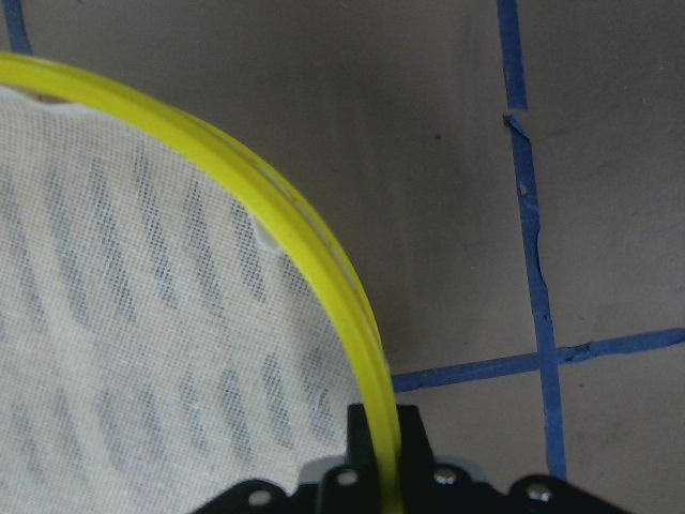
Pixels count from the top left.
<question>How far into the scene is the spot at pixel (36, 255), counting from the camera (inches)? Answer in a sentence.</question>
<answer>The spot at pixel (36, 255) has a depth from the camera of 6.2in.</answer>
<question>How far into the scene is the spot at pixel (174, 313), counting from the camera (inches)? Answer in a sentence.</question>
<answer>The spot at pixel (174, 313) has a depth from the camera of 6.3in.</answer>
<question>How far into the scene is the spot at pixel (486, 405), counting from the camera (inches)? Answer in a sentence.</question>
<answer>The spot at pixel (486, 405) has a depth from the camera of 10.7in.</answer>
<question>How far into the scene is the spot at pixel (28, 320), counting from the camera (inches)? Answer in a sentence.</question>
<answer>The spot at pixel (28, 320) has a depth from the camera of 6.4in.</answer>
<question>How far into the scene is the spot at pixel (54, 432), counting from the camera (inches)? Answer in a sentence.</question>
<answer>The spot at pixel (54, 432) has a depth from the camera of 6.6in.</answer>
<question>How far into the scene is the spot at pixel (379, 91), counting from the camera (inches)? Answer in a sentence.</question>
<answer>The spot at pixel (379, 91) has a depth from the camera of 9.9in.</answer>
